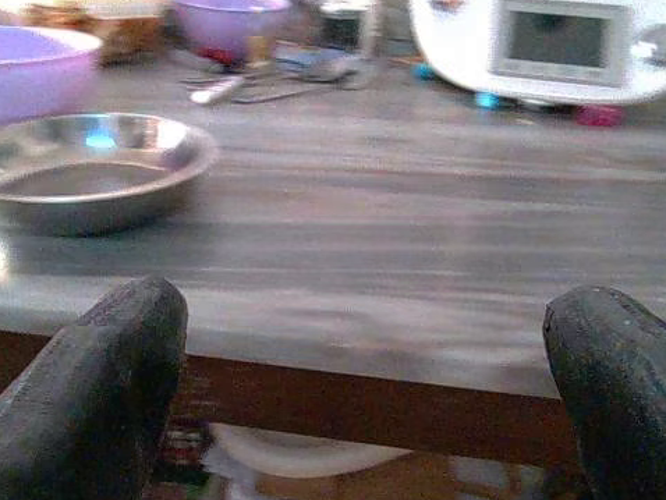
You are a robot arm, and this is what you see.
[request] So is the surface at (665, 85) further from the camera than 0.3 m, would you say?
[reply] yes
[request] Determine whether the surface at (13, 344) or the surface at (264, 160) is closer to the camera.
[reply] the surface at (13, 344)
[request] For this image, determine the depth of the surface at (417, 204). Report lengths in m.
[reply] 0.343 m
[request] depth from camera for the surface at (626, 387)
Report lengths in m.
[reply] 0.074 m
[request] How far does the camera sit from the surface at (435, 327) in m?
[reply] 0.230 m
